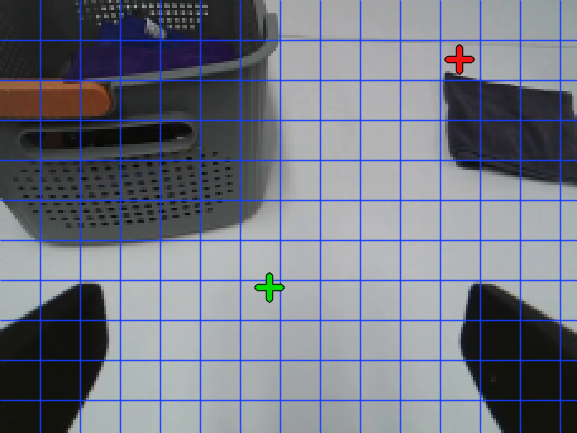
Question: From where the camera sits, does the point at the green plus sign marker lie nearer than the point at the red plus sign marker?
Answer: Yep.

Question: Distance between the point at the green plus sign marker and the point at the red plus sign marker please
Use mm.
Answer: 410mm.

